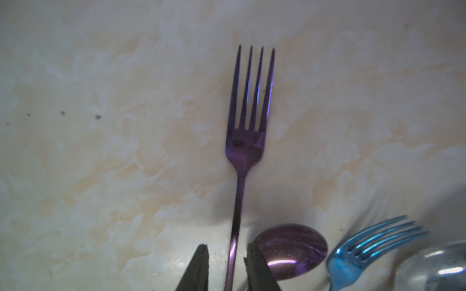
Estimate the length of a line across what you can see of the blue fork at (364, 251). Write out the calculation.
Real span ≈ 6.2 cm
Edges: (329, 275), (411, 220)
Apparent span = √((411 - 329)² + (275 - 220)²) = 99 px
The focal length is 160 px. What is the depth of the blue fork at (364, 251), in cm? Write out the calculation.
Depth = focal length × real span / apparent span = 160 × 6.2 / 99 = 10.0 cm
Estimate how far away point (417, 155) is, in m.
0.100
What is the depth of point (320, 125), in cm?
10.0
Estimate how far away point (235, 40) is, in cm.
9.6
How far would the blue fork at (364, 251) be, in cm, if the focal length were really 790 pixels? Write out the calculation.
Depth = focal length × real span / apparent span = 790 × 6.2 / 99 = 49.5 cm
